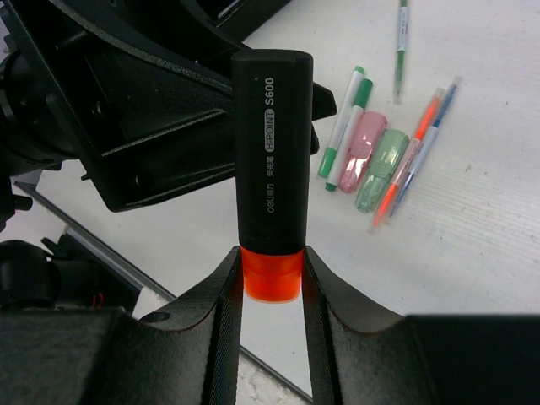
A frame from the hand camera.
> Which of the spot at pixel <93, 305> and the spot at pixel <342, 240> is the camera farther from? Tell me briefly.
The spot at pixel <93, 305> is further.
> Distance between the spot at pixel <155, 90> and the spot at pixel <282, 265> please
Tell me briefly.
Looks like 0.081 m.
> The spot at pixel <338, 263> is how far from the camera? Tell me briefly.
Roughly 0.339 m from the viewpoint.
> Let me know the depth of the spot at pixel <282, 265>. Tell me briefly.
The depth is 0.133 m.
